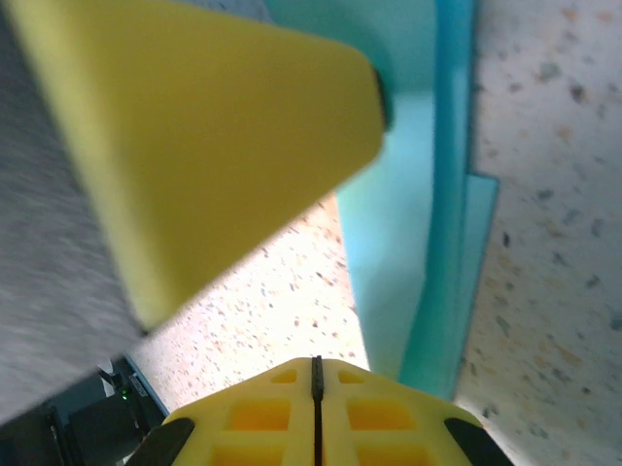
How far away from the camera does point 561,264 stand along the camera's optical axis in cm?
6.6

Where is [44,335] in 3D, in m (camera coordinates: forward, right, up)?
(0.044, -0.031, -0.011)

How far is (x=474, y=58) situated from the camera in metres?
0.069

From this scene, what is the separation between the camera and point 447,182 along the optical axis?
0.254 feet

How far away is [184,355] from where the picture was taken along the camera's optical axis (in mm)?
256

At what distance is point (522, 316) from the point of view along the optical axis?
74 mm

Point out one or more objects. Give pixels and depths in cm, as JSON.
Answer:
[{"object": "paper", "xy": [407, 243], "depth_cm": 8.9}]

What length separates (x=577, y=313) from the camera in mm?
66

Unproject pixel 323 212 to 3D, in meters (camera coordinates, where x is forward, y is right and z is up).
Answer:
(0.111, 0.003, 0.007)

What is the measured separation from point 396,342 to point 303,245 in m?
0.042

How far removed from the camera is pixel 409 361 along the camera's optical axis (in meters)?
0.099

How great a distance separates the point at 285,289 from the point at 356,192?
0.055 metres

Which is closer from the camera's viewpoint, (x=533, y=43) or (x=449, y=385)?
(x=533, y=43)

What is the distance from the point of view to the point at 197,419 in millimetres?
62

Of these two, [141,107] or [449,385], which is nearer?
[141,107]

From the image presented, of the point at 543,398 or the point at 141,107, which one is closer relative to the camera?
the point at 141,107

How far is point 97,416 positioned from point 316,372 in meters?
0.387

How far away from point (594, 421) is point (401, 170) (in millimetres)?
60
